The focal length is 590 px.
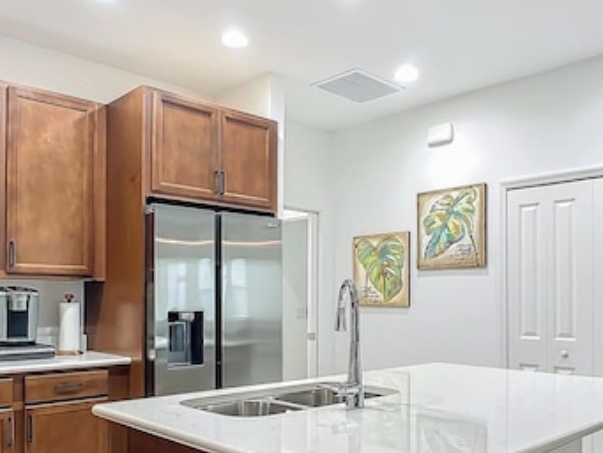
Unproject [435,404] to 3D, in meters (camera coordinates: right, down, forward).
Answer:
(0.42, 0.55, 1.79)

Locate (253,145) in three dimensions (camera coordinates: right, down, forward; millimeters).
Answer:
(-312, -513, 4009)

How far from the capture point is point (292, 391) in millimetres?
2040

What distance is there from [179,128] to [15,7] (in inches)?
39.8

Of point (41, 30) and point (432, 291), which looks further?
point (432, 291)

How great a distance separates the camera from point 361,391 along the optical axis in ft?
5.73

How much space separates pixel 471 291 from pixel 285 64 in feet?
6.73

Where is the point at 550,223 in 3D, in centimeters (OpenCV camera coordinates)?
(165, -1, 393)

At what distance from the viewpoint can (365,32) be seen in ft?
11.7

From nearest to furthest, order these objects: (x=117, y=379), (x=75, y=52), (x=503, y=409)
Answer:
(x=503, y=409)
(x=117, y=379)
(x=75, y=52)

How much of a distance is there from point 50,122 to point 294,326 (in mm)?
2780

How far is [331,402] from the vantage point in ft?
6.73

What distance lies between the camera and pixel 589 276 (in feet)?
12.1

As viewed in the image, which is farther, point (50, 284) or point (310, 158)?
point (310, 158)

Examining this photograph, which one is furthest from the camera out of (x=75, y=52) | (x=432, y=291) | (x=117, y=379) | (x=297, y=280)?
(x=297, y=280)

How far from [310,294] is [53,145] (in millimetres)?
2588

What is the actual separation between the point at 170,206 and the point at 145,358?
88 cm

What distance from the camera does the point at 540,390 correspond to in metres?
2.03

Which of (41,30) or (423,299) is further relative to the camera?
(423,299)

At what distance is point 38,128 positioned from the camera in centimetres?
343

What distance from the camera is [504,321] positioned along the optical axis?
13.4ft

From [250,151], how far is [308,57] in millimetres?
691

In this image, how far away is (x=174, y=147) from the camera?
3.55m
